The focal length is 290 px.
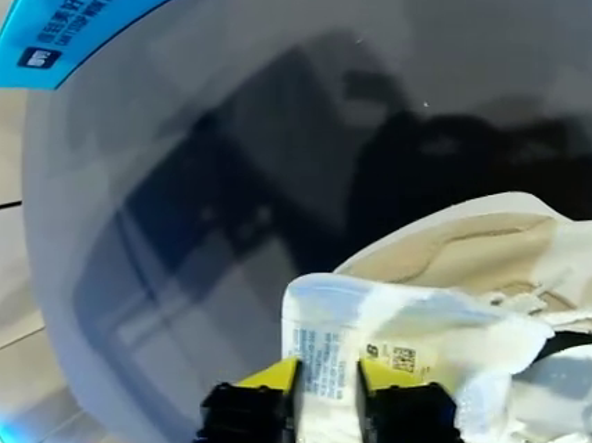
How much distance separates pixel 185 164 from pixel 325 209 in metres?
0.112

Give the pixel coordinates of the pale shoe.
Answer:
(582, 324)

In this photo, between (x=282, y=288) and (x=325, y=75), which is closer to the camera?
(x=325, y=75)

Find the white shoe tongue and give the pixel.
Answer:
[336,348]

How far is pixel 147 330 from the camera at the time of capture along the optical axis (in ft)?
0.836

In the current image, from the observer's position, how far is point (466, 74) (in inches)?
4.96

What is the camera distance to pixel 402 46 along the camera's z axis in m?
0.137

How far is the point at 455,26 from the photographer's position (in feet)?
0.403

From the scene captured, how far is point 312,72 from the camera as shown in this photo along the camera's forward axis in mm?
160

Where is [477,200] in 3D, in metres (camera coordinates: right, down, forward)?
(0.089, -0.012, 0.125)

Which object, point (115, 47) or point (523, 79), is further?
point (115, 47)

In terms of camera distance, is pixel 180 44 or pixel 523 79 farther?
pixel 180 44

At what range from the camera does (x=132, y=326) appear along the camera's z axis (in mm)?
266

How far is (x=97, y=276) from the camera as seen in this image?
283mm

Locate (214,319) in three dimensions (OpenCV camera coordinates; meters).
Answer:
(-0.065, 0.074, 0.213)

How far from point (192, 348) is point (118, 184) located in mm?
165

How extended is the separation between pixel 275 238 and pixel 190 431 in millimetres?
275

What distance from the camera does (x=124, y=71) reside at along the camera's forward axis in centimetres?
22.8

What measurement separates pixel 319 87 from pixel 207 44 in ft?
0.337
